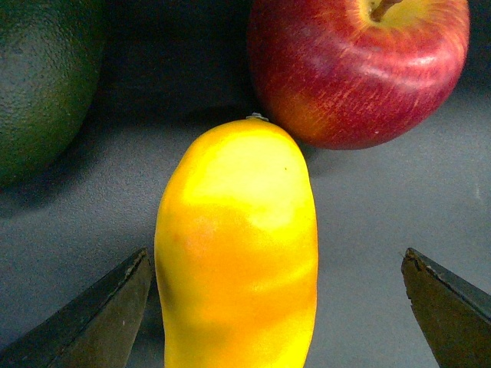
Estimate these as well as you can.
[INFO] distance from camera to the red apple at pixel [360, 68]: 3.3 in.
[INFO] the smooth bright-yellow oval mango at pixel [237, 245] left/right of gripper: Left.
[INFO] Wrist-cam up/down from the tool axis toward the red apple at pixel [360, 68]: Up.
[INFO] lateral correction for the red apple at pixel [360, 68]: Right.
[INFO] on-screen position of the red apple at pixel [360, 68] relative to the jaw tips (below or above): Above.
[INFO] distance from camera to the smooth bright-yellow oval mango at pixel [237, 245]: 3.5 in.
